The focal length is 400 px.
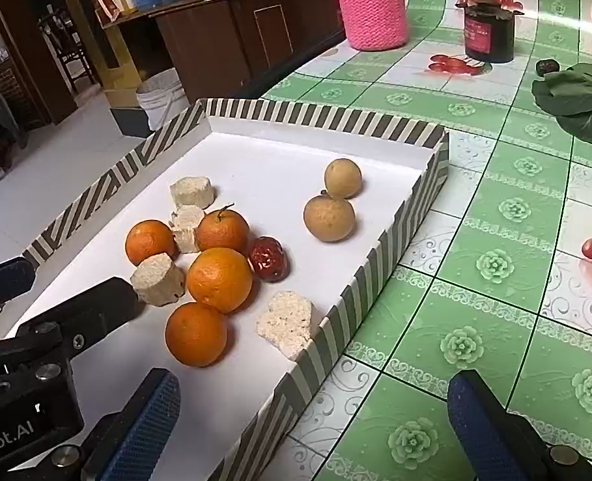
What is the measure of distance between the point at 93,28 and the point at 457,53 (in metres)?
2.073

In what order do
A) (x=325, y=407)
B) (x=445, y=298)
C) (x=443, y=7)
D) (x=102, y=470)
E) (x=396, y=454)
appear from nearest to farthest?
(x=102, y=470)
(x=396, y=454)
(x=325, y=407)
(x=445, y=298)
(x=443, y=7)

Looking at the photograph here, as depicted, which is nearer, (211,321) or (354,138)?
(211,321)

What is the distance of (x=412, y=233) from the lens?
0.692 feet

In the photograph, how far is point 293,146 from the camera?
30.7 centimetres

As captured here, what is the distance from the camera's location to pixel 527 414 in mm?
136

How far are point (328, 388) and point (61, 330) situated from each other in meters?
0.112

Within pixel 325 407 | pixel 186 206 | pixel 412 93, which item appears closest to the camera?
pixel 325 407

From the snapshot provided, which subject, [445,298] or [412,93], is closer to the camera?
[445,298]

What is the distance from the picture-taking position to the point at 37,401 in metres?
0.076

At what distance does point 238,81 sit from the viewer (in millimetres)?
1477

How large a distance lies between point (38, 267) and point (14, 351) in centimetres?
19.7

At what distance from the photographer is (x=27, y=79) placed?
2745 millimetres

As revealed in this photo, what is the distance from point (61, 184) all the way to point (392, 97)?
2333 millimetres

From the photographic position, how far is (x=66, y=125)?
2.927 metres

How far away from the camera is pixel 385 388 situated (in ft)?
0.531

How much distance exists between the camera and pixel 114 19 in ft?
5.142

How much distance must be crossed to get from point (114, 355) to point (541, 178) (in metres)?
0.288

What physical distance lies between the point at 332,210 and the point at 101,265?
169 mm

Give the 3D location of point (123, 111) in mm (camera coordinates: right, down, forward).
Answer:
(-1016, -768, 2124)

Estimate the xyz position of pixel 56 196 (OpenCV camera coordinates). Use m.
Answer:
(-1.385, -0.275, 2.021)

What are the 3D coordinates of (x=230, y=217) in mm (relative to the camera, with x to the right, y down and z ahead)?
(-36, -13, 222)

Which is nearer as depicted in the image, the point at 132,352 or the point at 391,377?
the point at 391,377
